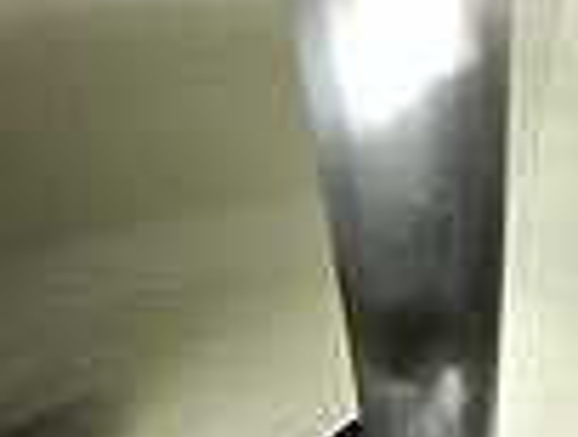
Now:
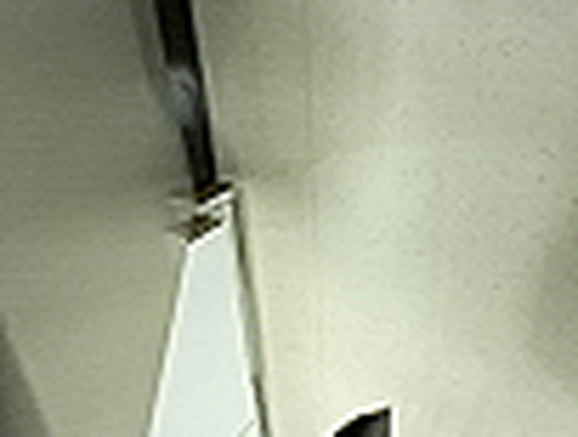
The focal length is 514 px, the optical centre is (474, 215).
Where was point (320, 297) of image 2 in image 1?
hidden
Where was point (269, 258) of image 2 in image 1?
hidden
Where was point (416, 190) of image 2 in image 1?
[558, 201]
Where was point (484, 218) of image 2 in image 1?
out of view
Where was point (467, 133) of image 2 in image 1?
out of view
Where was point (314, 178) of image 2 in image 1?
hidden
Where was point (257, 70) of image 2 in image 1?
hidden
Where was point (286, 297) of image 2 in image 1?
hidden
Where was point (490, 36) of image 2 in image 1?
out of view
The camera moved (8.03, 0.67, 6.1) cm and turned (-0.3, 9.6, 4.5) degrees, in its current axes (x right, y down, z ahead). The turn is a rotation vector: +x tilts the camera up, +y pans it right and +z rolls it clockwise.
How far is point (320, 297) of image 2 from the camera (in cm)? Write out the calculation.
In image 1: hidden, so can't triangulate
Depth by eye ≈ 95.1 cm
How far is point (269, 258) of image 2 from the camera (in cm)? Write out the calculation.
In image 1: hidden, so can't triangulate
Depth by eye ≈ 95.1 cm
